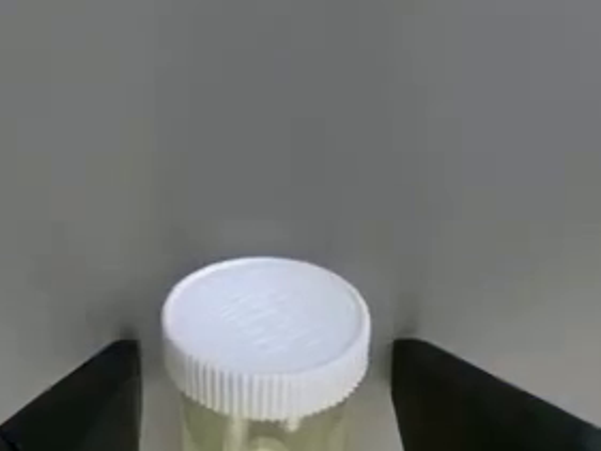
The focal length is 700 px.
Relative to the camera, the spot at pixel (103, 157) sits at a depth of 89 millimeters.
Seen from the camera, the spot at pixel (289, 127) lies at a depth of 89 millimeters.
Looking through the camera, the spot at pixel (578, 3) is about 86 millimeters away.
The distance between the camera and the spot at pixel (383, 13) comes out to 85 millimeters.
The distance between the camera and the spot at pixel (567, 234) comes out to 99 millimeters.
